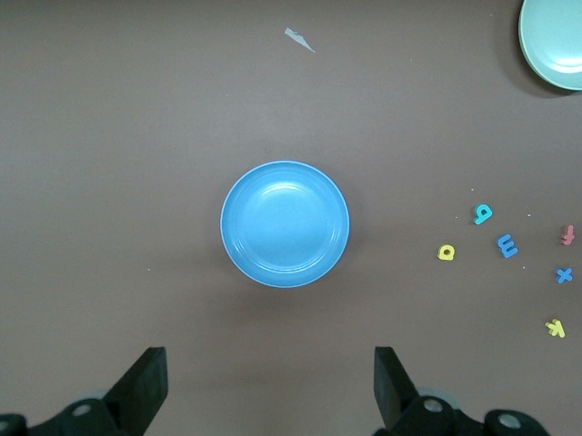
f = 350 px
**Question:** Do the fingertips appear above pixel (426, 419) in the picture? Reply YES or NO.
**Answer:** YES

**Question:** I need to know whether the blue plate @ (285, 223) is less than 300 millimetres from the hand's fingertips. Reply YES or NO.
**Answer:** NO

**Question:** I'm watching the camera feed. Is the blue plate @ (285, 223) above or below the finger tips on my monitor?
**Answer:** above

